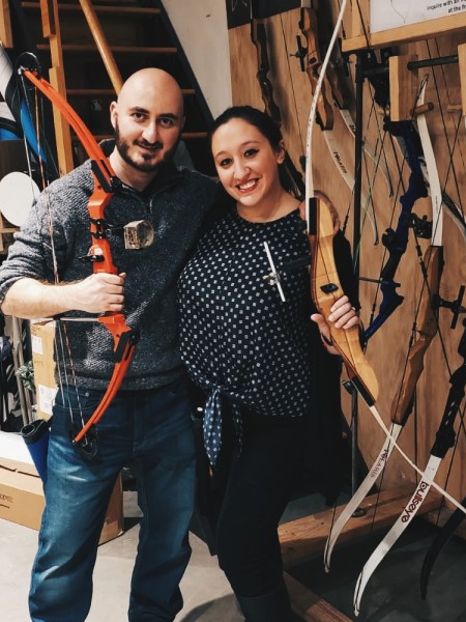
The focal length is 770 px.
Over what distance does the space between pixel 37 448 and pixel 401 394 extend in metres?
1.03

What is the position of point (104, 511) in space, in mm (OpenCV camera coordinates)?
(-323, 503, 1892)

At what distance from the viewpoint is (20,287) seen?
165 centimetres

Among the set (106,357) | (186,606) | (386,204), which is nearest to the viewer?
(106,357)

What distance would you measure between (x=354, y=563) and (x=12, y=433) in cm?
168

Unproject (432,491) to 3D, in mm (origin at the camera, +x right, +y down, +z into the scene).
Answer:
(745, 678, 2891)

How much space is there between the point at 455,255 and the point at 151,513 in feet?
4.50

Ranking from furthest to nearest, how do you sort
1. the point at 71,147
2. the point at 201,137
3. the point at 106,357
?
the point at 201,137 > the point at 71,147 > the point at 106,357

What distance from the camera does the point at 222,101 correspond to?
12.6 feet

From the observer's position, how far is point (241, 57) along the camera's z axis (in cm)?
349

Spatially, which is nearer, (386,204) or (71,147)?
(386,204)

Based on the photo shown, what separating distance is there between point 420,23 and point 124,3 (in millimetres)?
2884

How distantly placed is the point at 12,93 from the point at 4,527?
5.77 feet

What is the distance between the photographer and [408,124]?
2.11 meters

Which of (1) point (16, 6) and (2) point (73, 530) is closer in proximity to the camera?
(2) point (73, 530)

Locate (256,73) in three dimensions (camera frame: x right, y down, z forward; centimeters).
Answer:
(10, -103, 341)

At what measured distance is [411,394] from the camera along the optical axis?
7.15ft

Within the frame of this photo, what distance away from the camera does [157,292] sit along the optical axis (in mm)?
1784

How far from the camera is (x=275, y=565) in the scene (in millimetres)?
1858

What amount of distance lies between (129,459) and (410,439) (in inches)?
55.9

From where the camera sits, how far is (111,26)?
14.2 feet

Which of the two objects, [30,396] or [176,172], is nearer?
[176,172]

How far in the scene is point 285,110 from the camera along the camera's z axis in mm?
3271
